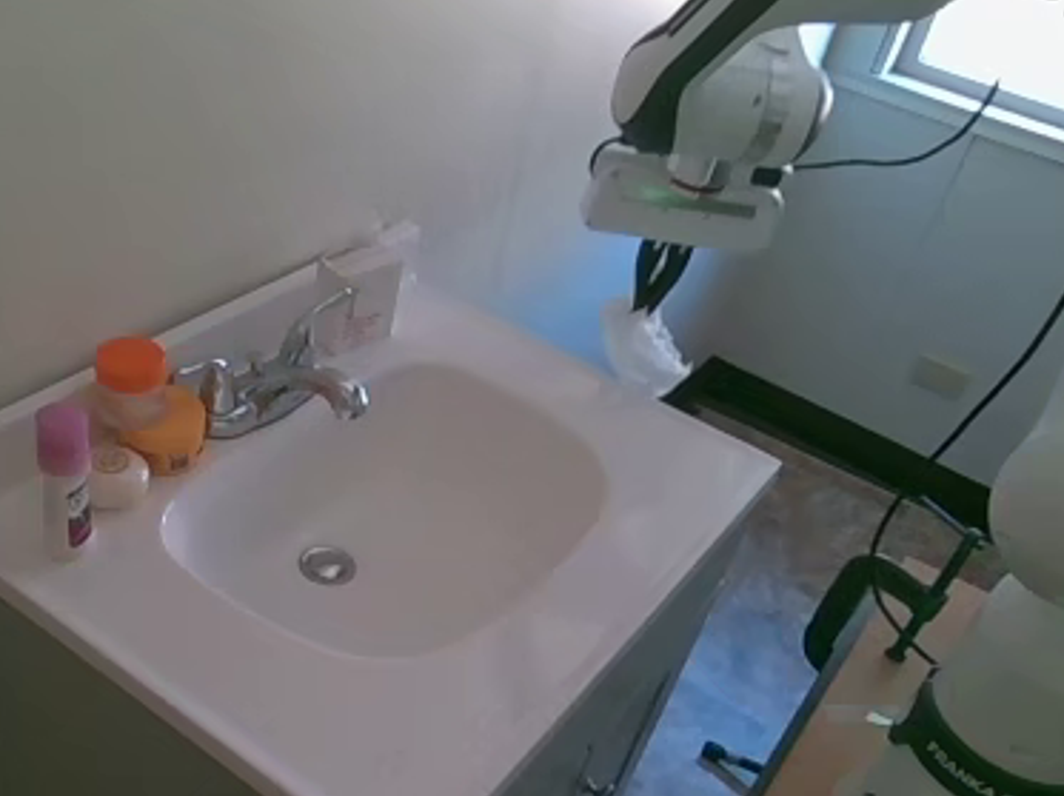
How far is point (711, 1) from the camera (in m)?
0.842
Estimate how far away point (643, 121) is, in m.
0.936
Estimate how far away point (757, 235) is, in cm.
114.1
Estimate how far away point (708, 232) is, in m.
1.140
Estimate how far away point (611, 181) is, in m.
1.102
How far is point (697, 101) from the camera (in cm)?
92.0
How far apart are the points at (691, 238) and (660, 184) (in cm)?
7.2
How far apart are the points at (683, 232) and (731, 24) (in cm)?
32.7
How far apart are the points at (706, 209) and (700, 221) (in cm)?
1.3
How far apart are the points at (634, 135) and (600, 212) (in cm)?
17.4
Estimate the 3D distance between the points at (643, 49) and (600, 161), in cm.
17.5
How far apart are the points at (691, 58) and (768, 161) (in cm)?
15.1
